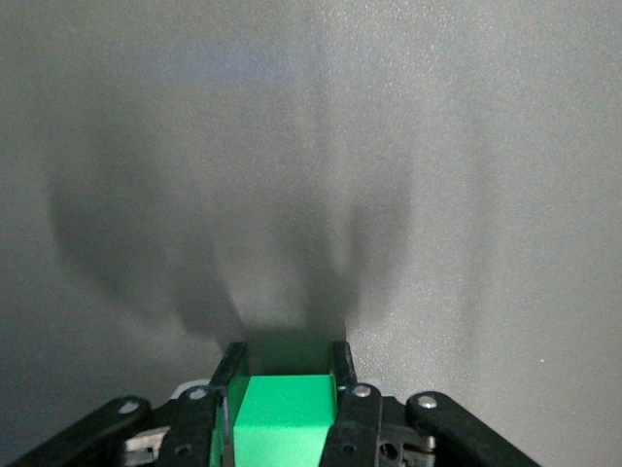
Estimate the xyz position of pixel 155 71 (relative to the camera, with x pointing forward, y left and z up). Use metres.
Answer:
(0.136, 0.058, 0.060)

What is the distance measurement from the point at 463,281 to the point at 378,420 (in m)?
0.08

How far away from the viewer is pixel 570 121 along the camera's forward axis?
0.14 meters

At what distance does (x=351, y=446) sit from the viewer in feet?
0.28

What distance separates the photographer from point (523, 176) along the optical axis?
0.472ft

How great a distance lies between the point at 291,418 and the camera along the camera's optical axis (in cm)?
12.7

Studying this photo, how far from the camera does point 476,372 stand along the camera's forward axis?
0.16 m

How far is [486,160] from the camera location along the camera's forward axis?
143 mm

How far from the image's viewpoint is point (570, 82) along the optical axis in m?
0.14

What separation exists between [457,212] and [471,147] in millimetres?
25

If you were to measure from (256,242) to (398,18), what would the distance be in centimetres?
9.7

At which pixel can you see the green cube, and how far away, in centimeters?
[288, 419], 12.6 centimeters

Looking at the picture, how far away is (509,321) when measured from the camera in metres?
0.16

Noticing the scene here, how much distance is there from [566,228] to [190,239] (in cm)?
15.0

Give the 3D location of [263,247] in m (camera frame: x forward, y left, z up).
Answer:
(0.151, 0.020, -0.004)

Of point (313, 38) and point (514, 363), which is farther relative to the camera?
point (514, 363)

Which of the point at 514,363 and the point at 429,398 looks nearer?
the point at 429,398
